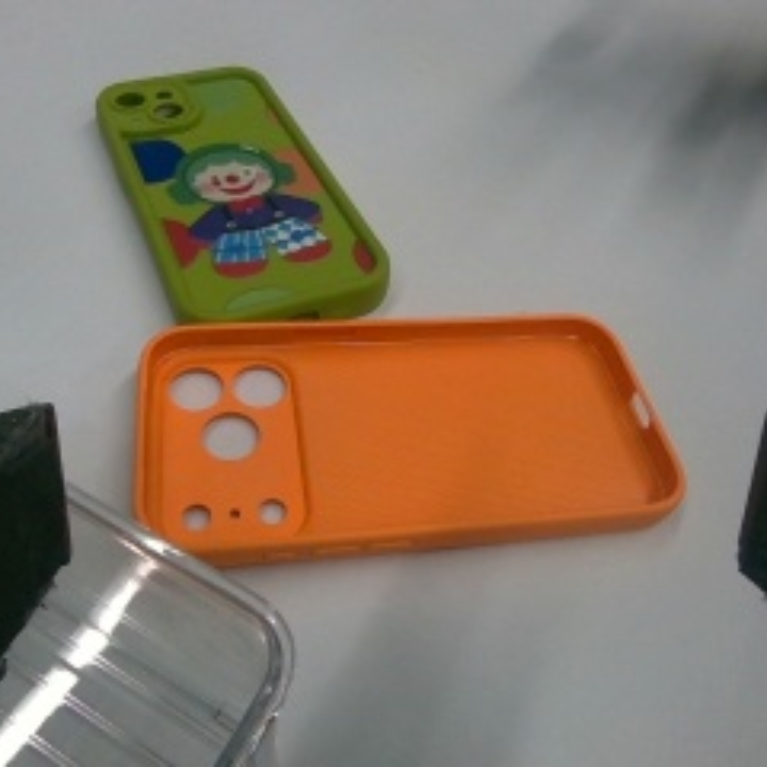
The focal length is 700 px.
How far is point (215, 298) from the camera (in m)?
0.228
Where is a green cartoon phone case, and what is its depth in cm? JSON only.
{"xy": [270, 254], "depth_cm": 24.4}
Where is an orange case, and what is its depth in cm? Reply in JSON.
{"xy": [452, 433], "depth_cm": 21.3}
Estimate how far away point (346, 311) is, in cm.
23.9
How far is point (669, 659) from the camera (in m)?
0.179
